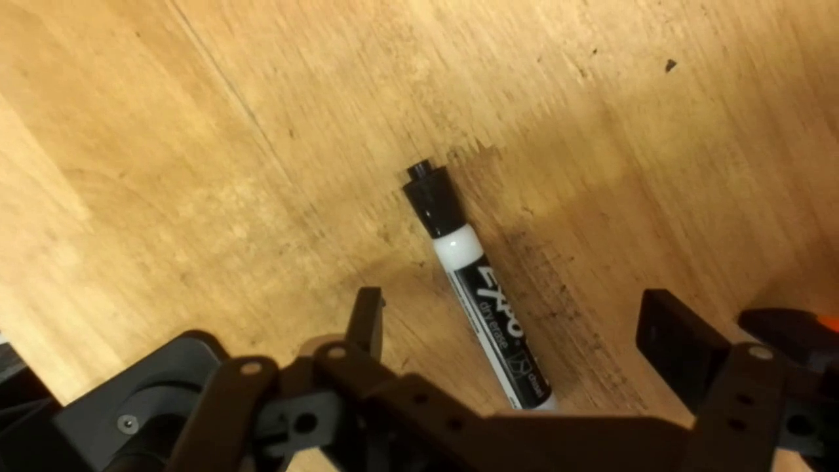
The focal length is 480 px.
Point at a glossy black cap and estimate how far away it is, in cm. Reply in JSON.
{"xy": [429, 189], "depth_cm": 17.4}
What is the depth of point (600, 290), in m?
0.195
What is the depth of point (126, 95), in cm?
18.8
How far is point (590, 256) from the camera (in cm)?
19.2
